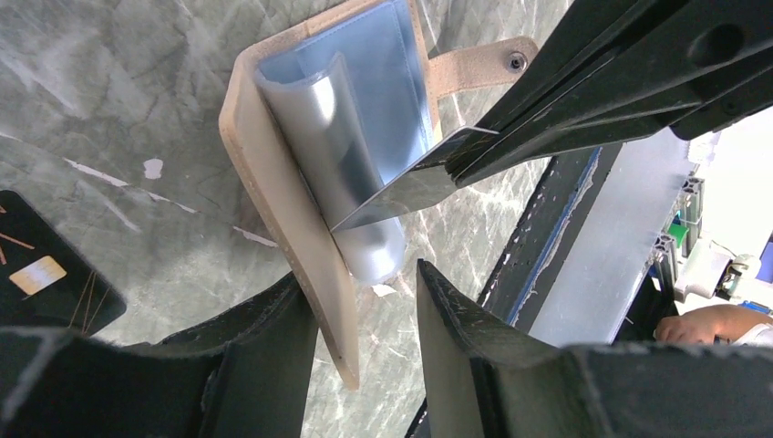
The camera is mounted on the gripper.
On the screen, which way vertically is the card holder seen at (468,68) from the black card seen at (57,294)? Up or down?
up
Seen from the wrist camera, is moving the card holder seen at (468,68) toward the black card seen at (57,294) a move to the right or to the left?
left
Moving the black card seen at (57,294) so it sits at the card holder seen at (468,68): farther from the camera, or closer to the camera?
farther
